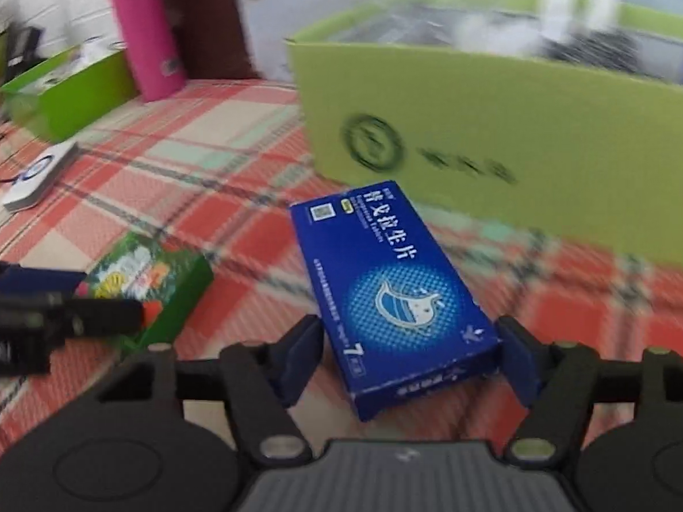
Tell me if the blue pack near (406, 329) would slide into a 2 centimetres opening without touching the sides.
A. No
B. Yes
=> A. No
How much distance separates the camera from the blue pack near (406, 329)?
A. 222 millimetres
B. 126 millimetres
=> B. 126 millimetres
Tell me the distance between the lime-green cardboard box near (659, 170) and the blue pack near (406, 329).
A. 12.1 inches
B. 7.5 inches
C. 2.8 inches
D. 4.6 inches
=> D. 4.6 inches
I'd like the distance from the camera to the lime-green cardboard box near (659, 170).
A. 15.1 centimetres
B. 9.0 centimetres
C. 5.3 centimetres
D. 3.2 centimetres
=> A. 15.1 centimetres
